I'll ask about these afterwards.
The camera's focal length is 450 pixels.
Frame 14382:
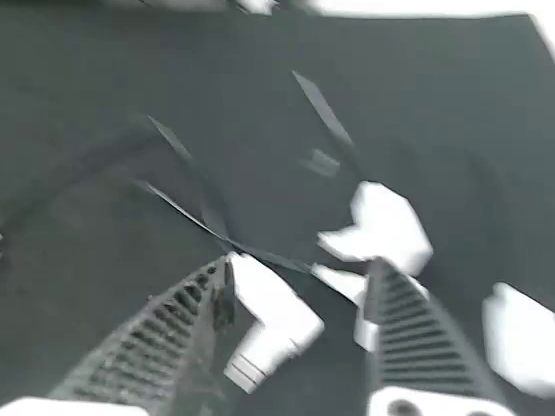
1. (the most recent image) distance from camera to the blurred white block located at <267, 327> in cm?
About 28.3 cm
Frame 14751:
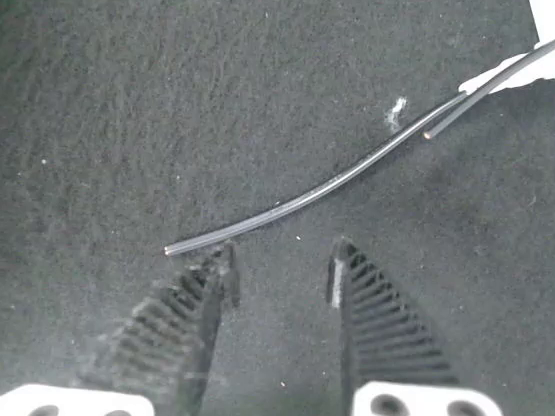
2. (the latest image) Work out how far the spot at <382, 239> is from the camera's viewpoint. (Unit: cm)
About 18.6 cm
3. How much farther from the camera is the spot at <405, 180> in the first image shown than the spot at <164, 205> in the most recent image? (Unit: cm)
17.7 cm
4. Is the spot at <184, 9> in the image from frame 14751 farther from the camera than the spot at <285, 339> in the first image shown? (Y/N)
N
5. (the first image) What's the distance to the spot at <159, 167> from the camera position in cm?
About 32.2 cm
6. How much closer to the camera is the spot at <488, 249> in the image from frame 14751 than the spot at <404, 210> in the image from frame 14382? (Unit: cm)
11.9 cm
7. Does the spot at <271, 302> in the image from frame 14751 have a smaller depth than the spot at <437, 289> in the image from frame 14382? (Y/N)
Y
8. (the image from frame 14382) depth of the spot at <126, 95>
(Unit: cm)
About 34.3 cm
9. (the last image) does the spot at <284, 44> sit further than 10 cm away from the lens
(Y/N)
Y
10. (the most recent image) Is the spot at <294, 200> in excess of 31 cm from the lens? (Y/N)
N
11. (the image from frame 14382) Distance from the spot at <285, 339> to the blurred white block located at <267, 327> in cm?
About 1.3 cm
